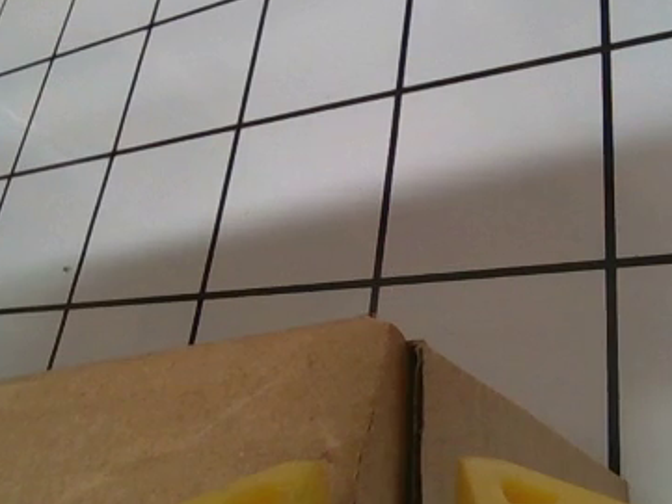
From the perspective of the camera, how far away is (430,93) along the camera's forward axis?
1.138 ft

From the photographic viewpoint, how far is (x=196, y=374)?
12.6 cm

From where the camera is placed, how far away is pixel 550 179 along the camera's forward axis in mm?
296

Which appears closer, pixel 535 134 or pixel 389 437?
pixel 389 437

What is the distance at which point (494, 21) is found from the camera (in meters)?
0.344

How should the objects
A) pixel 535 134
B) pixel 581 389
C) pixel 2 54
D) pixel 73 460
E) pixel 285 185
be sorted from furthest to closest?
pixel 2 54 → pixel 285 185 → pixel 535 134 → pixel 581 389 → pixel 73 460

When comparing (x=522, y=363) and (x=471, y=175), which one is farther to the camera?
(x=471, y=175)

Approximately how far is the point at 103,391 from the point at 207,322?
0.747 feet

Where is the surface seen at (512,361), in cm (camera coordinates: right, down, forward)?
(6.7, 4.1, 27.5)

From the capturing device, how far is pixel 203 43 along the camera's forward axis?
459 mm

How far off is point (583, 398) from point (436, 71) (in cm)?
17.3

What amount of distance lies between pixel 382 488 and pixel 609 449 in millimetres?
173

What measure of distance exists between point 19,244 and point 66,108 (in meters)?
0.102

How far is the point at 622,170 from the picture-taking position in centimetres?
28.0

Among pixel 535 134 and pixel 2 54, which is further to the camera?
pixel 2 54

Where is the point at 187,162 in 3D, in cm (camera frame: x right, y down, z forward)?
(-8.4, -5.1, 42.0)

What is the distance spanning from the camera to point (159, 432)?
0.122 m

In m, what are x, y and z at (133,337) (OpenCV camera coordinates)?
(-0.104, 0.044, 0.387)

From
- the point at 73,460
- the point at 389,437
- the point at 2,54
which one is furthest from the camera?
the point at 2,54

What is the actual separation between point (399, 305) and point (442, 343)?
0.027m

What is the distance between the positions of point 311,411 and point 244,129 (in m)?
0.315

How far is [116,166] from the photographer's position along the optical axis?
0.454 meters

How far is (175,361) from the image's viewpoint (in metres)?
0.131
